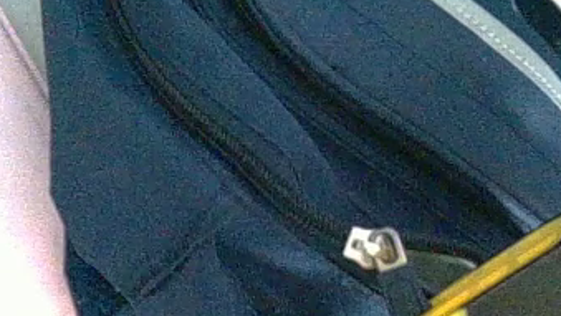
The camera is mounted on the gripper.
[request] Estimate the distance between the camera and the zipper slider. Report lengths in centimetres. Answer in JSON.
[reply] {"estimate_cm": 17.9}
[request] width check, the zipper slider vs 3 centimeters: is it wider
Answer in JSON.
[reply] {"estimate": false}
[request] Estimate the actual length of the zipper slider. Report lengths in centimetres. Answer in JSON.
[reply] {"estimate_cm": 1.7}
